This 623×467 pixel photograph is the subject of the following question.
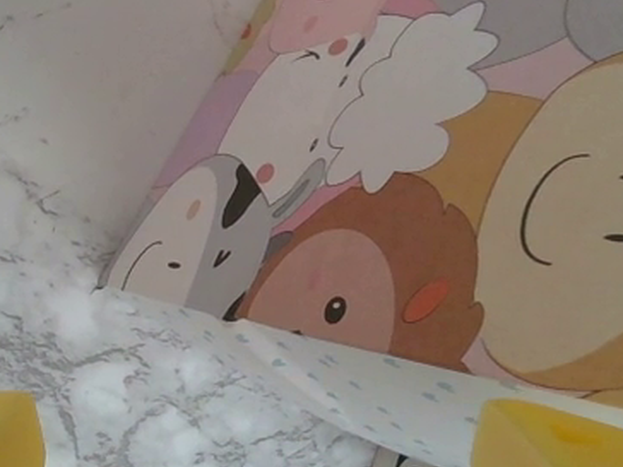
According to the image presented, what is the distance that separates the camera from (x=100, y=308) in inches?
7.25

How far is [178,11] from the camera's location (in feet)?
0.64

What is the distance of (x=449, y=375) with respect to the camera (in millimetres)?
108

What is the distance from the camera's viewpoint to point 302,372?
15.4 cm

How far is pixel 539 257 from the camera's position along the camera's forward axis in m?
0.10

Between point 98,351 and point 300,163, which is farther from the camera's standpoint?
point 98,351

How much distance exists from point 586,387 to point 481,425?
15mm

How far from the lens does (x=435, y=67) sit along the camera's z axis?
5.54 inches

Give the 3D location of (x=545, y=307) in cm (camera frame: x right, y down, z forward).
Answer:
(3.4, 1.1, 10.1)

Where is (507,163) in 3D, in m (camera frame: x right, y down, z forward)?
(0.033, -0.012, 0.117)

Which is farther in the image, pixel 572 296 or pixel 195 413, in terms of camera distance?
pixel 195 413

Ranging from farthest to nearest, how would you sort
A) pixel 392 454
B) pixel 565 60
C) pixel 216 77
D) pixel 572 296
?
pixel 392 454 > pixel 216 77 > pixel 565 60 > pixel 572 296

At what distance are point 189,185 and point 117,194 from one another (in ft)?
0.07

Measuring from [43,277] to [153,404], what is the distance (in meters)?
0.05

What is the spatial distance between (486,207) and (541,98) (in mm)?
22

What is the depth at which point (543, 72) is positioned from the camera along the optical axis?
0.399 feet

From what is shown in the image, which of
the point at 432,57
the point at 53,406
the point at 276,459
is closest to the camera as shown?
the point at 432,57

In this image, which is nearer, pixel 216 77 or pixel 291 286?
pixel 291 286

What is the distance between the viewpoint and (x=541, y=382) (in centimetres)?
9.6

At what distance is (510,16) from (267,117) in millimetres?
66

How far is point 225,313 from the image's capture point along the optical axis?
14.6 centimetres

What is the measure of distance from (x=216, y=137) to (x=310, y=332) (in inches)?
3.06

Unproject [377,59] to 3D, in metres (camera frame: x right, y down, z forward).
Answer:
(0.015, -0.040, 0.156)
